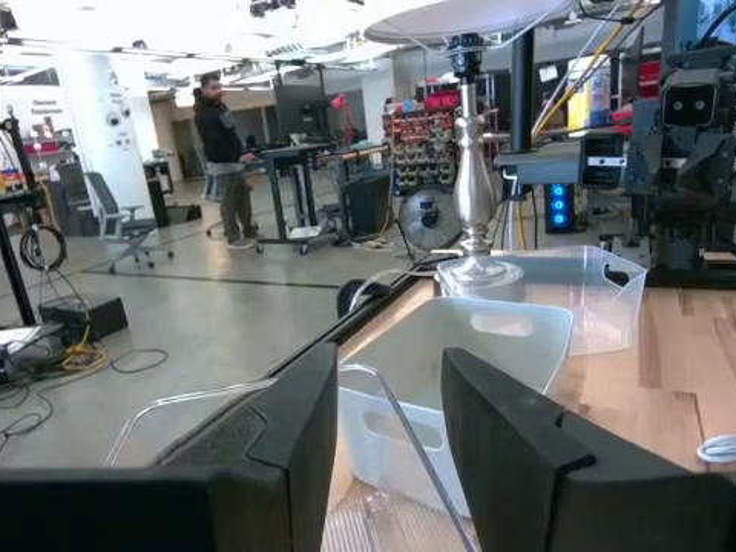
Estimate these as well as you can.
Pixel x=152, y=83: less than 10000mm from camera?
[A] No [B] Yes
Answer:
B
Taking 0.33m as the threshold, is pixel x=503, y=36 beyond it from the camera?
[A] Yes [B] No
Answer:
A
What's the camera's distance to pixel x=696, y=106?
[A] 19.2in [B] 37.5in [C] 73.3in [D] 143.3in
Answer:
A
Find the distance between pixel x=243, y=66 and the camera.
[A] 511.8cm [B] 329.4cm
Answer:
A
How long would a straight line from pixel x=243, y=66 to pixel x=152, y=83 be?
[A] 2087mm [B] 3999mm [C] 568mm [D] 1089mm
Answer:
D
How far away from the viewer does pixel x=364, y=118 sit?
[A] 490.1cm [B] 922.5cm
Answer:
A
